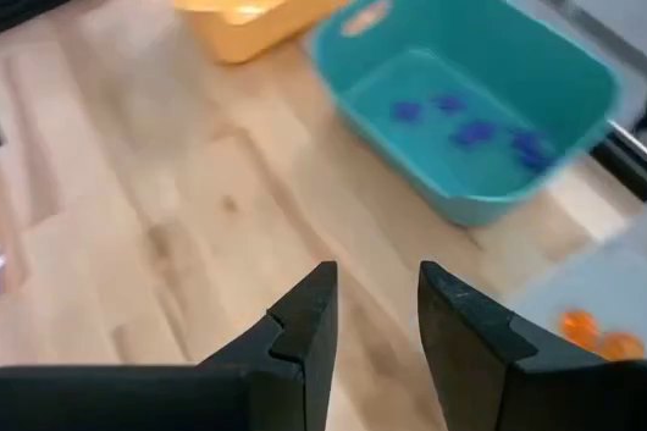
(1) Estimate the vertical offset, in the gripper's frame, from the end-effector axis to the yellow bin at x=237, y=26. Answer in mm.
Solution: up by 91 millimeters
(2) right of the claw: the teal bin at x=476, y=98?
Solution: yes
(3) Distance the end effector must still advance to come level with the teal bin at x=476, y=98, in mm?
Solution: 277 millimeters
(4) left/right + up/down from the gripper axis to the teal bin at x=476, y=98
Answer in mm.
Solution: right by 107 millimeters, up by 30 millimeters
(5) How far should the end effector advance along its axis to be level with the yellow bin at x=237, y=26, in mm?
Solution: 293 millimeters
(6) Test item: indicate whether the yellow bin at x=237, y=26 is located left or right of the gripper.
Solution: left
